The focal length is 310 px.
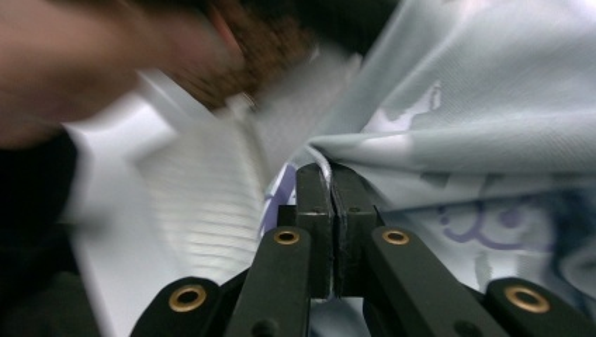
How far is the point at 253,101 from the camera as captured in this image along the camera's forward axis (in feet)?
0.785

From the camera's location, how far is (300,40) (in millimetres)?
229

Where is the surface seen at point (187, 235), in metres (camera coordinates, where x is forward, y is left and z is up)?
(0.182, 0.065, -0.040)

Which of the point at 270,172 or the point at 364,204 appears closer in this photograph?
the point at 364,204

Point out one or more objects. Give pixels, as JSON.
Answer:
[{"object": "ribbed white mesh", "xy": [211, 195]}]

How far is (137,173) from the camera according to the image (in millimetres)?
220

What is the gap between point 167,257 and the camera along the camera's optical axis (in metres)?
0.173

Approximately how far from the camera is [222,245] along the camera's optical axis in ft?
0.574

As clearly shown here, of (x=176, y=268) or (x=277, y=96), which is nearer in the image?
(x=176, y=268)

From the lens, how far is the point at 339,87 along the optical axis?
0.256 metres

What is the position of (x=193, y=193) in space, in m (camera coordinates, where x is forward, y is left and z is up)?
(0.202, 0.069, -0.016)

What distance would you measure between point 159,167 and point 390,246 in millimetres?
196

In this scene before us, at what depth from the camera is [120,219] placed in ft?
0.640

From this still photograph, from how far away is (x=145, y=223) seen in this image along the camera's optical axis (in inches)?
7.47

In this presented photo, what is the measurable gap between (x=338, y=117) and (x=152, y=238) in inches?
5.13

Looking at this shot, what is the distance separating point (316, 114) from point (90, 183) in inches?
6.79

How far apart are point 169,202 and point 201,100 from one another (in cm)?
9.8
